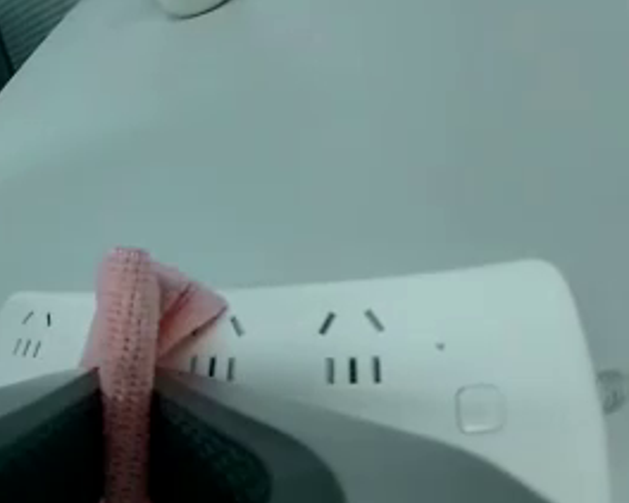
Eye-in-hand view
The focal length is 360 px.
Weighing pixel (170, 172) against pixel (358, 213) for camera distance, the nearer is pixel (358, 213).
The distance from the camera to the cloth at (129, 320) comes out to 3 inches.
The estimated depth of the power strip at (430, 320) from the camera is 5 inches.
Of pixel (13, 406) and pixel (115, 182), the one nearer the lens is pixel (13, 406).
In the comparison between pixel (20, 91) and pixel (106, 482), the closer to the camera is pixel (106, 482).
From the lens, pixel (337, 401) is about 4 inches away.
